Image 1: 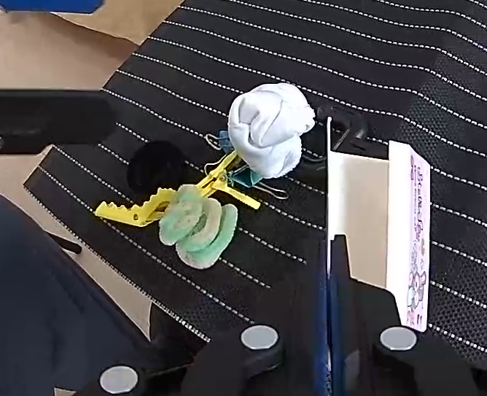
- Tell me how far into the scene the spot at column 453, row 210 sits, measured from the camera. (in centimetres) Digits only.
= 21.8
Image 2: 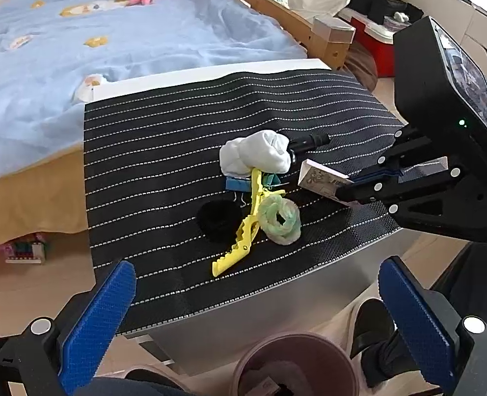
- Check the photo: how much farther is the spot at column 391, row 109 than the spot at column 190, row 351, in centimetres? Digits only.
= 101.3
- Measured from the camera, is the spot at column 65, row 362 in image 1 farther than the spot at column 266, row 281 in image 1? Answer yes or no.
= Yes
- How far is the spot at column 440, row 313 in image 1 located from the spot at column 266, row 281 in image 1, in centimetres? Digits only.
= 8.9
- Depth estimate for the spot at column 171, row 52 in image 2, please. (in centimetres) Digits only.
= 55.0
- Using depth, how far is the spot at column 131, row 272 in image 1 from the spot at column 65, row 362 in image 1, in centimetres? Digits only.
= 17.7
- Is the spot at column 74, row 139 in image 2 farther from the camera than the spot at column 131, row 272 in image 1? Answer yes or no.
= Yes
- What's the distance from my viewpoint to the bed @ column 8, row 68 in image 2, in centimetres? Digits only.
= 53.6
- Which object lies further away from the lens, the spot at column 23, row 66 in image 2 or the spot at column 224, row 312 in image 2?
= spot at column 23, row 66 in image 2
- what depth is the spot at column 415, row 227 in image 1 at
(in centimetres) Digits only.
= 13.9
